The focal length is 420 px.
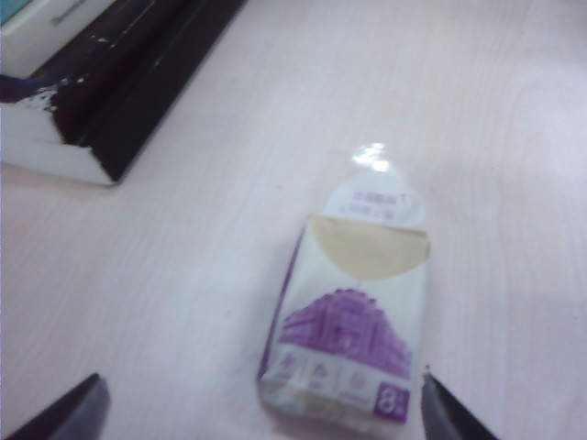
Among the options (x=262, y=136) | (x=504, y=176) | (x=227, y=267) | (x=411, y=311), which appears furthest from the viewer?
(x=262, y=136)

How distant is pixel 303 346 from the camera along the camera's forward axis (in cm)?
14.3

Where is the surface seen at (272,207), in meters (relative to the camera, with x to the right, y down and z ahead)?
(-0.015, -0.007, 0.212)

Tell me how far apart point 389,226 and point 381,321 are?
4.2cm

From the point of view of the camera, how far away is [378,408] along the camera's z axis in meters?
0.132

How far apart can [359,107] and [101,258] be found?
0.168 metres

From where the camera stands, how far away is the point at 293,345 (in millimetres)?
143

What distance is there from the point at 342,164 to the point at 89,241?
134 mm

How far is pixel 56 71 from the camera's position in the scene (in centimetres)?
20.0

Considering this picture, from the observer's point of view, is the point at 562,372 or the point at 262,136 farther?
the point at 262,136

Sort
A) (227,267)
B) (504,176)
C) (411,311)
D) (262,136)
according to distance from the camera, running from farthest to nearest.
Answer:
(262,136)
(504,176)
(227,267)
(411,311)

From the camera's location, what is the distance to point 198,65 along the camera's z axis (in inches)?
11.06

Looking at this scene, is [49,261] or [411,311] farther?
[49,261]

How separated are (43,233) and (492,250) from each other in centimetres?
21.5

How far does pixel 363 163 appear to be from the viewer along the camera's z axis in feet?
0.751

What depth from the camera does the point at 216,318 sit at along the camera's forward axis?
177 mm

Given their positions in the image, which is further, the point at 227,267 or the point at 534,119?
the point at 534,119

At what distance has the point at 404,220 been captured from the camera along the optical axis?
17.4cm

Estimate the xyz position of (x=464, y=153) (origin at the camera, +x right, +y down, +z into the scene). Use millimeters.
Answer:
(91, -38, 233)

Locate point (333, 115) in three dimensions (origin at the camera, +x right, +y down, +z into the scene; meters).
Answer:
(0.019, -0.064, 0.253)

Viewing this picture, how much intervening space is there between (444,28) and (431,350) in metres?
0.244

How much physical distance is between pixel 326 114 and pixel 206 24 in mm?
109

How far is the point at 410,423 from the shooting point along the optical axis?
15.2 cm
